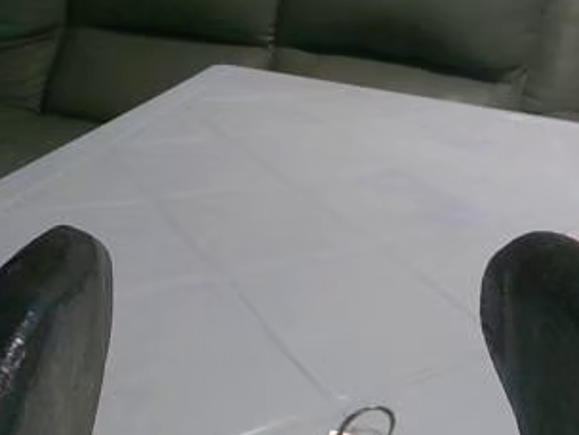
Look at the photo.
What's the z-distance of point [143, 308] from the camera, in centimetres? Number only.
34.2
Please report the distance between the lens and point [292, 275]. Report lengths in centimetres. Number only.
39.5
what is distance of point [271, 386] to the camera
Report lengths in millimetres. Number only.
301
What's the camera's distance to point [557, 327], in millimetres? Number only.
83
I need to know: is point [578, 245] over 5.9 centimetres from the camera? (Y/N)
Y.
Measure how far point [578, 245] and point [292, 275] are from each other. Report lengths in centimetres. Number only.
30.0
